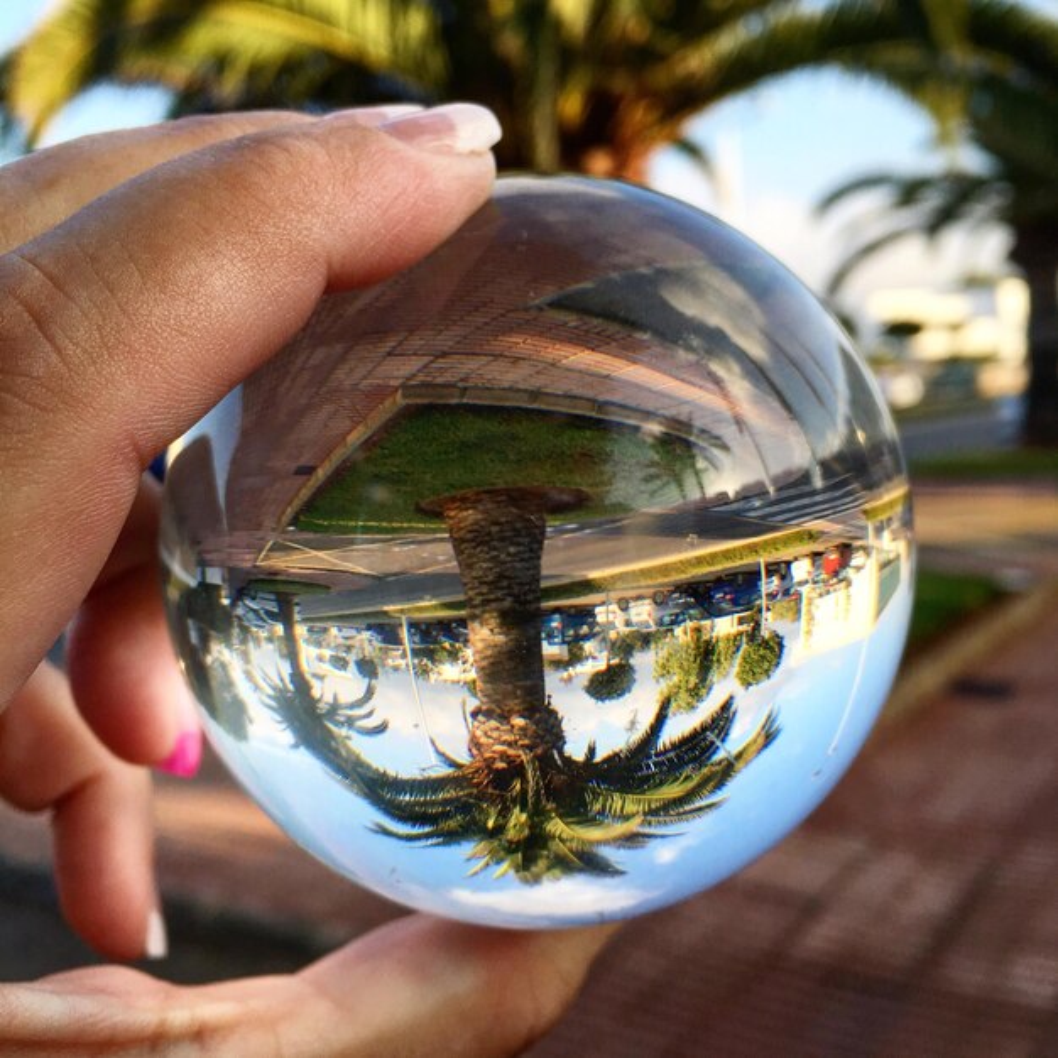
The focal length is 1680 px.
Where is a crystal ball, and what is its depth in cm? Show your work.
Location: (548, 563)
Edge pixels: (244, 781), (847, 340)
Span in the image = √((847 − 244)² + (781 − 340)²) = 747 px
Real span ≈ 8.0 cm
Distance from the camera = focal length × real span / span in the image = 1680 × 8.0 / 747 = 18.0 cm
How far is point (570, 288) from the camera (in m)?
0.184
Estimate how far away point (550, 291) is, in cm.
18.3
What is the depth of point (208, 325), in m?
0.177
